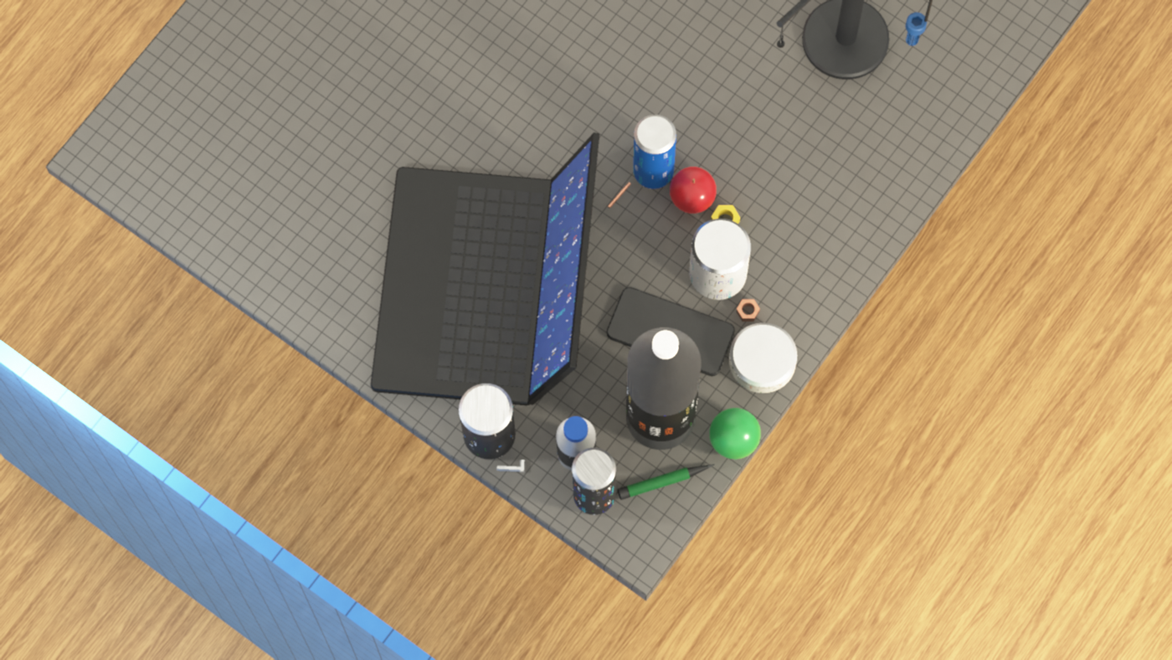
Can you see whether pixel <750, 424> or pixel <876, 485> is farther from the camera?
pixel <876, 485>
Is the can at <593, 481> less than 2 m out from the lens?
no
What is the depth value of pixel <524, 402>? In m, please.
about 3.61 m
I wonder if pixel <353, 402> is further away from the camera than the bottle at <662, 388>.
yes
